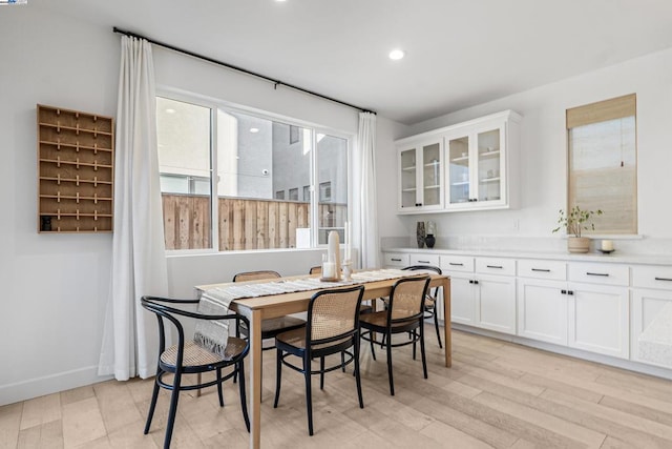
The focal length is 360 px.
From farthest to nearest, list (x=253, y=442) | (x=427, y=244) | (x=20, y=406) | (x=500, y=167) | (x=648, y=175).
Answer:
(x=427, y=244)
(x=500, y=167)
(x=648, y=175)
(x=20, y=406)
(x=253, y=442)

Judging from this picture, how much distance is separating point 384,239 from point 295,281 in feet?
7.82

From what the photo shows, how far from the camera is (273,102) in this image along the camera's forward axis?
12.5ft

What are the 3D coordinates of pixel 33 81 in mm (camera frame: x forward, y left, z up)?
(2553, 2132, 1005)

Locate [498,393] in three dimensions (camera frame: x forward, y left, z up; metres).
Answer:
(2.58, -1.16, -1.20)

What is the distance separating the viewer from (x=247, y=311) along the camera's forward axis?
200 centimetres

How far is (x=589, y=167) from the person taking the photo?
366 centimetres

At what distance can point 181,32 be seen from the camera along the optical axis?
2.86 m

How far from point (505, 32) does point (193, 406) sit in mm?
3596

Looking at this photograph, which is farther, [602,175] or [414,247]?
[414,247]

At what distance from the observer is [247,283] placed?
2.69m

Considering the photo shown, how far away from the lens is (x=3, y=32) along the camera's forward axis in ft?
8.03

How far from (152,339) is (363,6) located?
2.96 m

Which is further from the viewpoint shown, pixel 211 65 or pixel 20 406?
pixel 211 65

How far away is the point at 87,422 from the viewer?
2234mm

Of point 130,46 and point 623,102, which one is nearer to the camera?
point 130,46

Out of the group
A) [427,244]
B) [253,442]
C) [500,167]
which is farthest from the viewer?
[427,244]

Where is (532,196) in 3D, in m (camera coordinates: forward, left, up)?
(4.01, -2.18, 0.31)

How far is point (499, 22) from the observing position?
2.74 m

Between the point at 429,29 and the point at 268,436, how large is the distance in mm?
3055

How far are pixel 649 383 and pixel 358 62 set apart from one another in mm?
3546

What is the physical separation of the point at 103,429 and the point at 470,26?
3.71 metres

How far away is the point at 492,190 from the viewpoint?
4.07 meters
